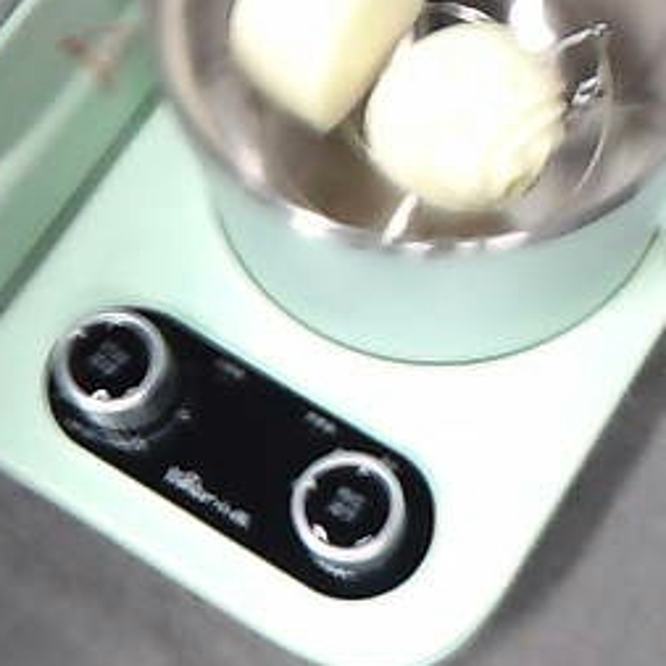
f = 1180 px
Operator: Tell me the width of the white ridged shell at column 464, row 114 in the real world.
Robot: about 0.053 m
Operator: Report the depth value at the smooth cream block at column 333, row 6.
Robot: about 0.326 m
